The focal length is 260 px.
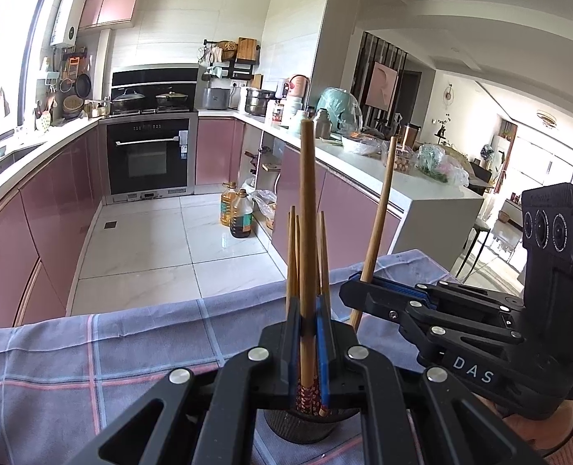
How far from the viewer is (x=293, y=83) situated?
1529 mm

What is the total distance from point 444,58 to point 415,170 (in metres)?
3.715

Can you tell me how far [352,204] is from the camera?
877 mm

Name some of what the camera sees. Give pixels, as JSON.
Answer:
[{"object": "blue-grey checked cloth", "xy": [95, 364]}, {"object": "black mesh holder", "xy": [299, 425]}]

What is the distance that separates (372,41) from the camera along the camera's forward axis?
267.4cm

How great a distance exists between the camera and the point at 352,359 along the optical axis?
0.074 metres

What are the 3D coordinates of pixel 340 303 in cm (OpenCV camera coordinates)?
(8.3, 11.0, 37.9)

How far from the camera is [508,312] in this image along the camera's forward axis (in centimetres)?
11.4

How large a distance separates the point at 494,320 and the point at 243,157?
6.859 ft

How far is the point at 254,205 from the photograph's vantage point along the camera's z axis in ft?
6.199

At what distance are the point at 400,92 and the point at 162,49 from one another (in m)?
3.527

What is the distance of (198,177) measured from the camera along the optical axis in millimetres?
2256

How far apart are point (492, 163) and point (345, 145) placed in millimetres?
6448

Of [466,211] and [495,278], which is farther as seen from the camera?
[495,278]

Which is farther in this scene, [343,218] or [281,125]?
[281,125]

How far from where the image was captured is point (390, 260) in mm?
506

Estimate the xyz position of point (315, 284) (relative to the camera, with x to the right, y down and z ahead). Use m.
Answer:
(0.011, 0.021, 0.102)

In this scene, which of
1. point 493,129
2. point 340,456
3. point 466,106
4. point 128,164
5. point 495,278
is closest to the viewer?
point 340,456
